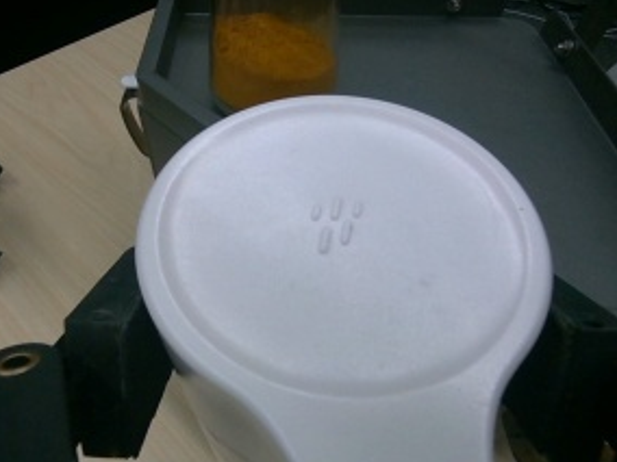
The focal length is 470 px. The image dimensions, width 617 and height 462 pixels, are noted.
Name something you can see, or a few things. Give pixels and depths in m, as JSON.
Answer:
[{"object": "white-lidded jar", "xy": [344, 248], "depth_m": 0.075}]

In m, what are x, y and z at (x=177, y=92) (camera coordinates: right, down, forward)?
(-0.063, -0.067, 0.223)

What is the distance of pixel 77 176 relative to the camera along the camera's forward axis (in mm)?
388

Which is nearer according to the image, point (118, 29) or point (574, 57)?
point (574, 57)

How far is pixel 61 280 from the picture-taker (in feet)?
1.06

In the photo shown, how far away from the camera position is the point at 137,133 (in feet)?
1.08

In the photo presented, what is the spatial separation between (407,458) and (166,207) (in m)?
0.05

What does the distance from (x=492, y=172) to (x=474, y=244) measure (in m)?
0.01

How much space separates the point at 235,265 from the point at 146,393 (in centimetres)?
2.6

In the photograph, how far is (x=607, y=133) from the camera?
29.8 centimetres

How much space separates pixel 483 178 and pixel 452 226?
1.2cm

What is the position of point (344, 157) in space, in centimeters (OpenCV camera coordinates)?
(0.6, -1.3, 8.5)

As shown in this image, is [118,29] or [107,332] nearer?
[107,332]

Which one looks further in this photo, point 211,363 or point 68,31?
point 68,31

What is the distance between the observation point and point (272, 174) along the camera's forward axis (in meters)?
0.08

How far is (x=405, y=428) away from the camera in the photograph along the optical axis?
6.0cm

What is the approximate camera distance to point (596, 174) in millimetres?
274

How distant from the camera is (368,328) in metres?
0.07
